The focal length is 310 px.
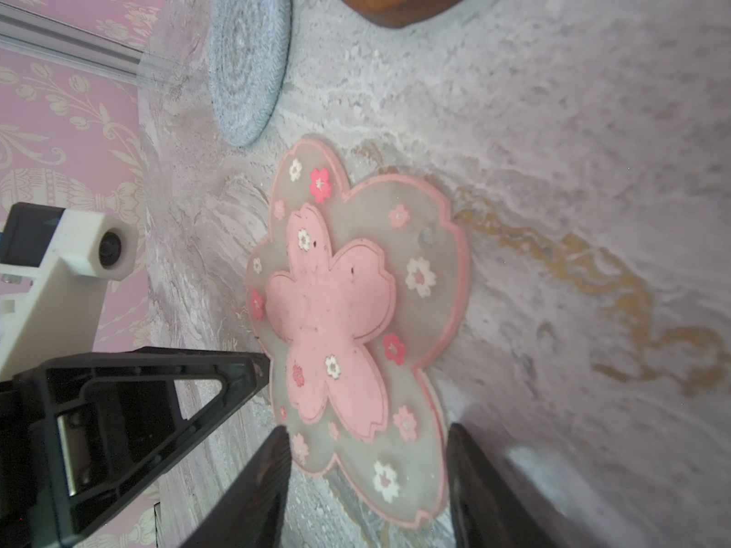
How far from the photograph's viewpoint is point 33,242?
15.2 cm

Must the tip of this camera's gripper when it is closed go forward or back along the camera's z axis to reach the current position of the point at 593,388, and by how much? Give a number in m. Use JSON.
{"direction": "back", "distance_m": 0.025}

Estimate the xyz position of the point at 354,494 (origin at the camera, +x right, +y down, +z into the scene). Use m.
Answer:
(-0.005, 0.091, 0.137)

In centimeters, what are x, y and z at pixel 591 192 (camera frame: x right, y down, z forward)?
(5.0, -1.7, 6.8)

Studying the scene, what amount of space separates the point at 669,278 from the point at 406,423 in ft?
0.28

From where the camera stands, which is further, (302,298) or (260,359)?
(260,359)

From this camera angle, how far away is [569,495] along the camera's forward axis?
7.6 cm

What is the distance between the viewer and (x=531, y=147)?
0.249ft

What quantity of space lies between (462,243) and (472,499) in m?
0.06

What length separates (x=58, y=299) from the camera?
154 millimetres

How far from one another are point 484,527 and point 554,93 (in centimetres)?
9.2

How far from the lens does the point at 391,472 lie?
0.391 ft

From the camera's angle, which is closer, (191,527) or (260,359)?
(260,359)

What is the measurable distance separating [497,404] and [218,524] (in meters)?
0.07

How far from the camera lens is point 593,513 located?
0.07 meters

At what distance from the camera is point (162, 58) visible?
33.5 centimetres

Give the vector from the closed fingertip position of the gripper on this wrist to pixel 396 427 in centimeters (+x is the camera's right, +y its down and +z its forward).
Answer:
(1.3, 0.5, 2.0)

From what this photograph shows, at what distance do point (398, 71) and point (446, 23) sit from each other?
1.9cm

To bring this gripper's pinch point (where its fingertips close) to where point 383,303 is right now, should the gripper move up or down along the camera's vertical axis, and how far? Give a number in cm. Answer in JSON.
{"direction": "up", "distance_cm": 3.8}

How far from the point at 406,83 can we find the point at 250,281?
0.15 metres

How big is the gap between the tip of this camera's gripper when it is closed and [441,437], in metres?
0.03

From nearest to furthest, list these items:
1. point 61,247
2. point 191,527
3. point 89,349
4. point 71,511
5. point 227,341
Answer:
point 71,511
point 61,247
point 89,349
point 227,341
point 191,527

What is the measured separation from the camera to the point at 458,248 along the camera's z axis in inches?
3.64

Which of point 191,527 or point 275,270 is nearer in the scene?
point 275,270

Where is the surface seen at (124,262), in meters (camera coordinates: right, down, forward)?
(-0.140, -0.006, 0.179)

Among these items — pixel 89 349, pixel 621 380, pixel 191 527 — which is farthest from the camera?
pixel 191 527

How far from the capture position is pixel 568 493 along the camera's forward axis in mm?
76
